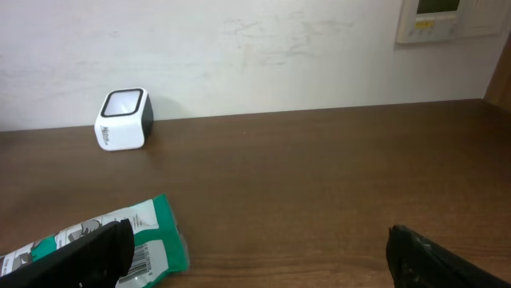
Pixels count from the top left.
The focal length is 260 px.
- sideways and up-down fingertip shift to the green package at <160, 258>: 9.8 centimeters to the left, 15.2 centimeters down
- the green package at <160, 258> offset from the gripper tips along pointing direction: 12.4 centimeters
